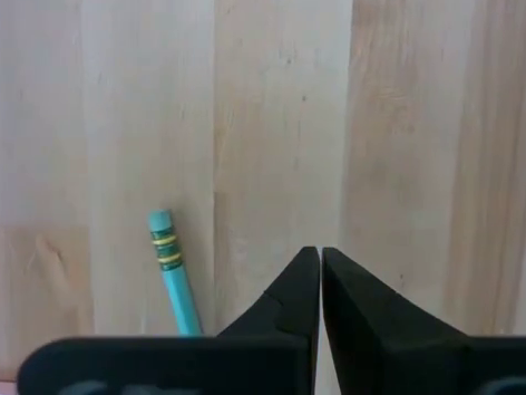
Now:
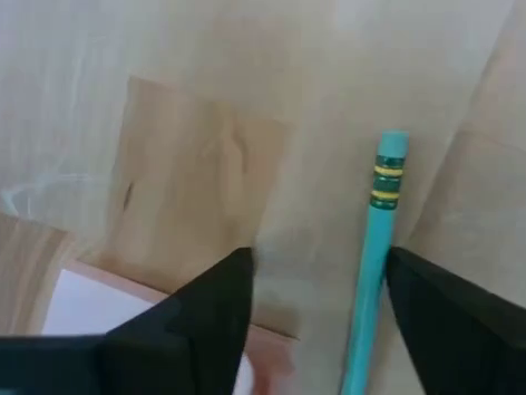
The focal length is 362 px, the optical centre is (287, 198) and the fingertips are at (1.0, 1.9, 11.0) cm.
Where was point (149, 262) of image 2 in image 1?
[13, 362]
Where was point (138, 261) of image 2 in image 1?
[4, 364]
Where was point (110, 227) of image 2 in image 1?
out of view
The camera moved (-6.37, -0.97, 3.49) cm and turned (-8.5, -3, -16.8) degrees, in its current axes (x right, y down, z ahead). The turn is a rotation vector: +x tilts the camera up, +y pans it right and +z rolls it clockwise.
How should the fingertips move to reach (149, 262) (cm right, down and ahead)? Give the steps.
In image 1: (13, 362)
Lens distortion: small
With the camera's turn undone = (13, 362) rotated by (8.5, 3, 16.8) degrees = (26, 221)
Shift in x = 26 - 149 = -123 px
Pixels from centre = 26 - 287 = -261 px
Depth = (focal length * move right - pixels from centre * move ahead) / shift = (362 * (-6.37) - (-261) * 3.49) / (-123) = (-2305.94 - (-910.89)) / (-123) = -1395.05 / (-123) = 11.3 cm
Right of the camera = (x - centre x) * depth / focal length = (149 - 287) * 11.3 / 362 = -4.3 cm
Down from the camera = (y - centre y) * depth / focal length = (262 - 198) * 11.3 / 362 = 2.0 cm
Offset = (right, down, depth) - fingertips = (-4.3, 2.0, 11.3) - (1.0, 1.9, 11.0) = (-5.3, 0.1, 0.3) cm
Between the fingers? no
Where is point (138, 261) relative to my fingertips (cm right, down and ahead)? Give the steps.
In image 1: (4, 364)
Lens distortion: small
With the camera's turn undone = (4, 364) rotated by (8.5, 3, 16.8) degrees = (18, 221)
Shift in x = 18 - 138 = -120 px
Pixels from centre = 18 - 287 = -269 px
Depth = (focal length * move right - pixels from centre * move ahead) / shift = (362 * (-6.37) - (-269) * 3.49) / (-120) = (-2305.94 - (-938.81)) / (-120) = -1367.13 / (-120) = 11.4 cm
Right of the camera = (x - centre x) * depth / focal length = (138 - 287) * 11.4 / 362 = -4.7 cm
Down from the camera = (y - centre y) * depth / focal length = (261 - 198) * 11.4 / 362 = 2.0 cm
Offset = (right, down, depth) - fingertips = (-4.7, 2.0, 11.4) - (1.0, 1.9, 11.0) = (-5.7, 0.1, 0.4) cm
Between the fingers? no
